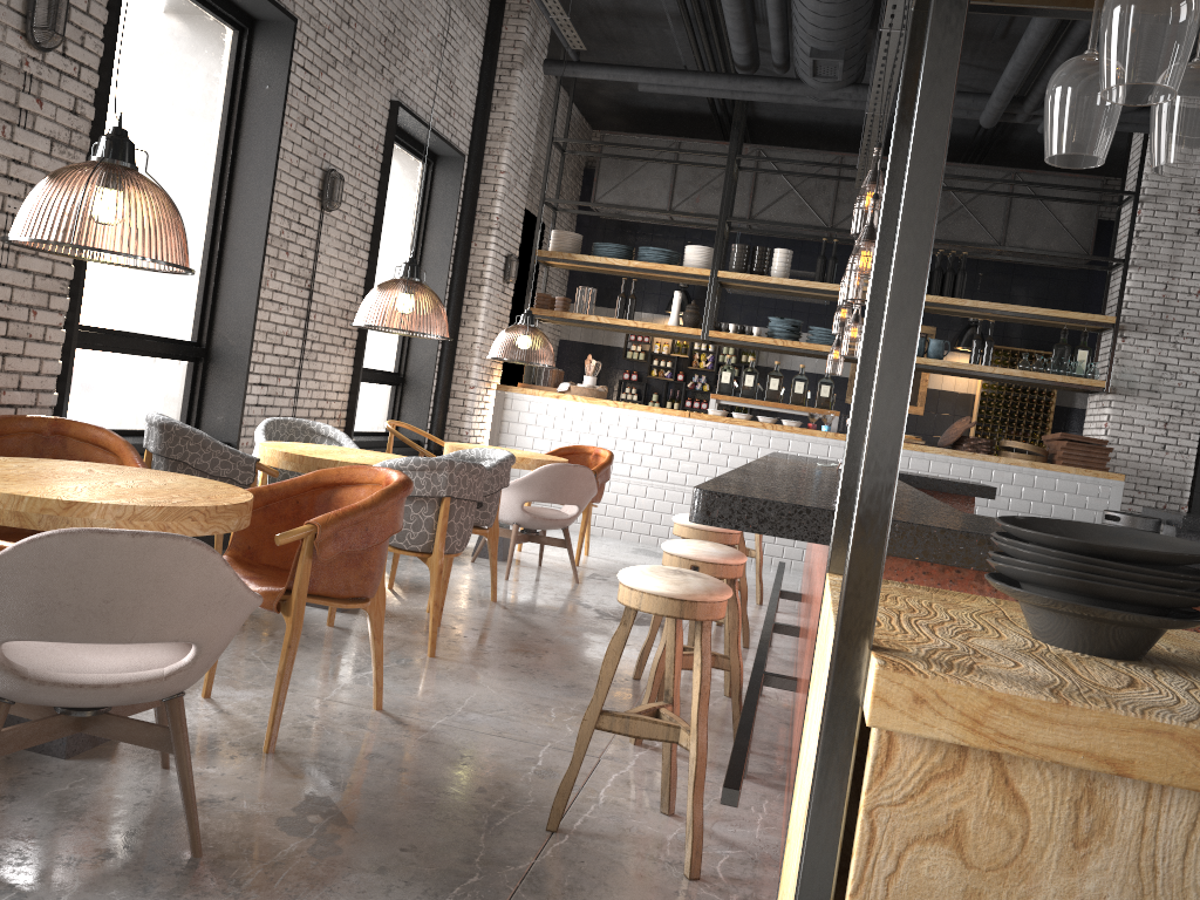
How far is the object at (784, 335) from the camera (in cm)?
1050.3
